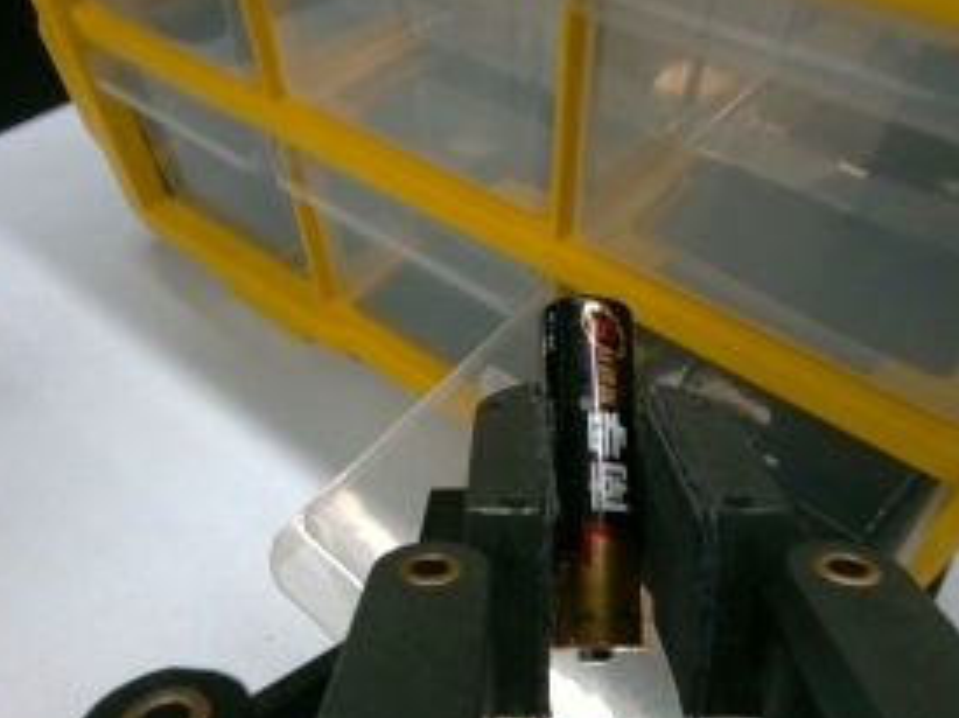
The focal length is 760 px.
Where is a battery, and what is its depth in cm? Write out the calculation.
Location: (586, 323)
Edge pixels: (585, 298), (601, 655)
Apparent size = sqrt((601 - 585)^2 + (655 - 298)^2) = 357 px
Real size ≈ 4.3 cm
Distance = focal length * real size / apparent size = 760 * 4.3 / 357 = 9.2 cm
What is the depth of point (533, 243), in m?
0.217
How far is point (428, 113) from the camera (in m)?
0.222
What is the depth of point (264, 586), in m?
0.276
